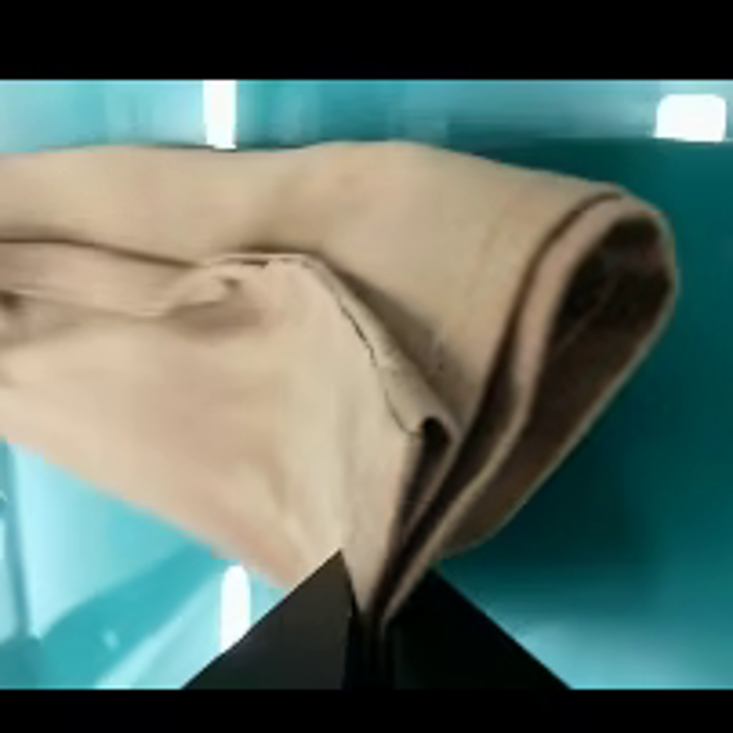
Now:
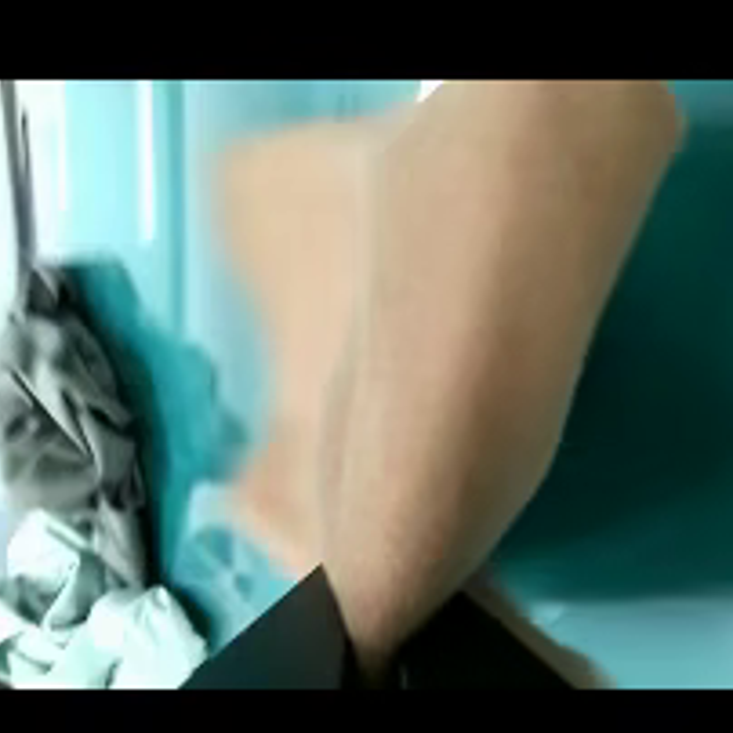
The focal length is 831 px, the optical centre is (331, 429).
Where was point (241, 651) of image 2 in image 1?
on the gripper
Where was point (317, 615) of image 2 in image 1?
on the gripper
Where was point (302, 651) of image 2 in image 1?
on the gripper
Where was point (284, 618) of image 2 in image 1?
on the gripper
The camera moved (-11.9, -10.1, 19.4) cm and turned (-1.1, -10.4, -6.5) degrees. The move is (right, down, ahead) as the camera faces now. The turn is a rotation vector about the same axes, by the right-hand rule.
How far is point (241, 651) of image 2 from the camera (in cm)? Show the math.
Same point in image 1: it moves with the camera, so can't triangulate
Depth by eye ≈ 11.9 cm
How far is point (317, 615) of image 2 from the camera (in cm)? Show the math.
Same point in image 1: it moves with the camera, so can't triangulate
Depth by eye ≈ 13.1 cm
